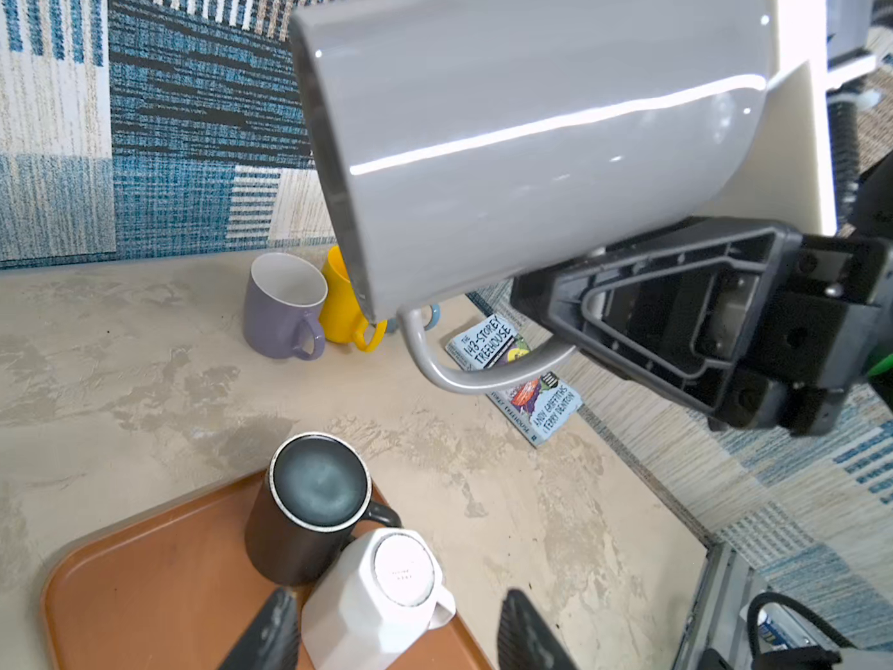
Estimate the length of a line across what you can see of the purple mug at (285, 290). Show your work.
Real span ≈ 11.8 cm
Opposite edges: (282, 358), (287, 253)
Apparent span = √((287 - 282)² + (358 - 253)²) = 105 px
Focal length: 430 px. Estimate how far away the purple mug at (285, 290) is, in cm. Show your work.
Distance from the camera = focal length · real span / apparent span = 430 · 11.8 / 105 = 48.3 cm
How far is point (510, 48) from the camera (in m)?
0.095
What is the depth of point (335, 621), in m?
0.298
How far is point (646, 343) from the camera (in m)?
0.178
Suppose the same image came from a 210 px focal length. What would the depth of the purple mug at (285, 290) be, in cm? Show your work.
Distance from the camera = focal length · real span / apparent span = 210 · 11.8 / 105 = 23.6 cm
